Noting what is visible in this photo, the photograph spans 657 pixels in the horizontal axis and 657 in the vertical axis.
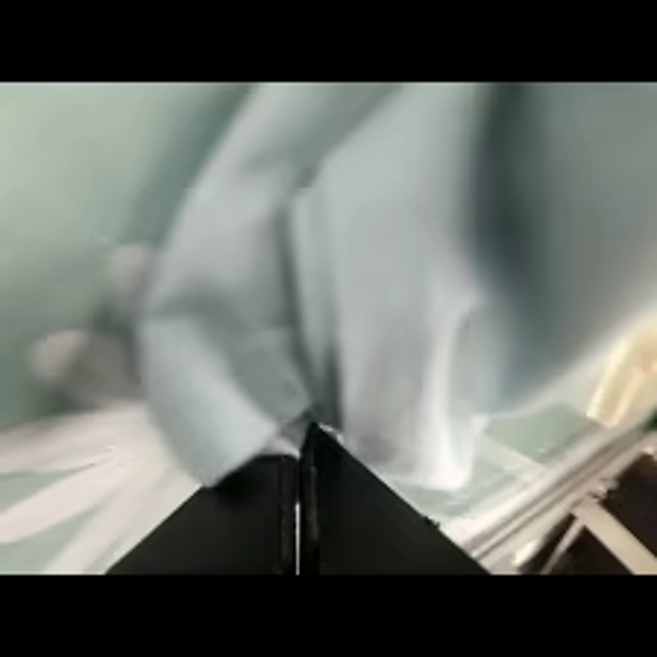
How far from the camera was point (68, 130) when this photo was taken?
0.374 feet

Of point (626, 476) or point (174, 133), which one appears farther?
point (626, 476)

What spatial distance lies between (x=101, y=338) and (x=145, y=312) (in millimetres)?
10

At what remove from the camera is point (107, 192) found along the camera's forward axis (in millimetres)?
125

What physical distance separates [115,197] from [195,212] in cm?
1.8

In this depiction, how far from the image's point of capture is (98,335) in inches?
5.52

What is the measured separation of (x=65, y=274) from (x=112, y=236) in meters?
0.01

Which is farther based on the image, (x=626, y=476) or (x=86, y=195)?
(x=626, y=476)

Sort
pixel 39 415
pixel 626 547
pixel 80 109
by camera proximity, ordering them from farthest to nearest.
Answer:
pixel 626 547, pixel 39 415, pixel 80 109

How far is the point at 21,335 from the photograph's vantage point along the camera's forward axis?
0.13m

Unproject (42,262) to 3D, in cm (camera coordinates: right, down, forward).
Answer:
(-4.6, -1.4, 12.4)

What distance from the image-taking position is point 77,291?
0.13 meters

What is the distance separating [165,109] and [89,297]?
38mm

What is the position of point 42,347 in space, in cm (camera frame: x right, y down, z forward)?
(-5.0, 0.1, 13.3)

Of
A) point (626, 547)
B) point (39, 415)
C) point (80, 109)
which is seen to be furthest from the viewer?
point (626, 547)

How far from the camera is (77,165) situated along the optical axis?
0.388ft

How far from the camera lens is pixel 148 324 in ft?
0.48

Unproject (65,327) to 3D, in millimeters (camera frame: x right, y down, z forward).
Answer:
(-46, -2, 134)

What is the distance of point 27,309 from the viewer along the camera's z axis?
0.13 metres

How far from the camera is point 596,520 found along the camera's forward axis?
0.61 metres

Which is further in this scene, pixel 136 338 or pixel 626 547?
pixel 626 547
